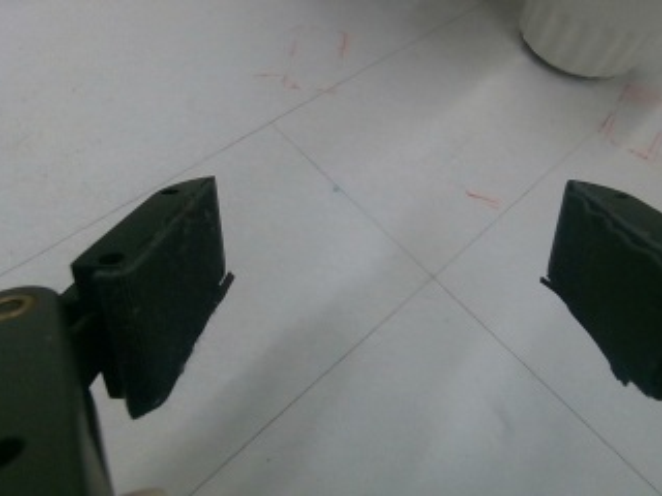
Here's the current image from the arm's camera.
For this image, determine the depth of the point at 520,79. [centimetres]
Depth: 20.9 cm.
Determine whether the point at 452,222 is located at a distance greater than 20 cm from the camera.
No.
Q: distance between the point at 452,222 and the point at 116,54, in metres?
Roughly 0.163 m.
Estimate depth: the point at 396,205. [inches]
It's roughly 6.8 in from the lens.
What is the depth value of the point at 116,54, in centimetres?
The depth is 20.3 cm.
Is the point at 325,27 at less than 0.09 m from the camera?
No.
